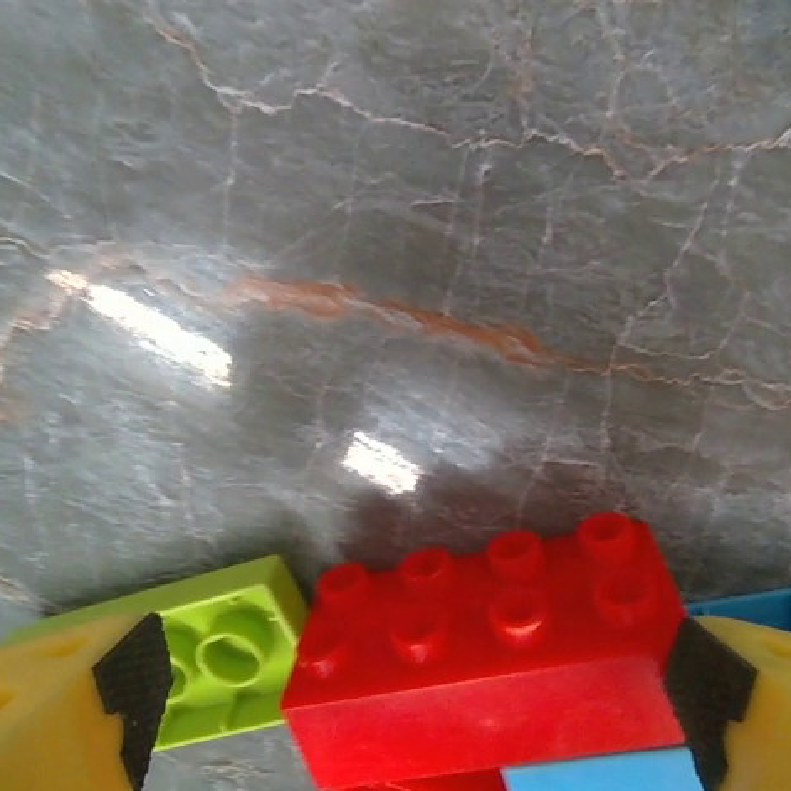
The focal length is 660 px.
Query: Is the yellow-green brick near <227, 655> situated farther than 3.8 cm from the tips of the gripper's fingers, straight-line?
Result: Yes.
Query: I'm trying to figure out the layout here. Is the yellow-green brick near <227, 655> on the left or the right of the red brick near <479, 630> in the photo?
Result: Left.
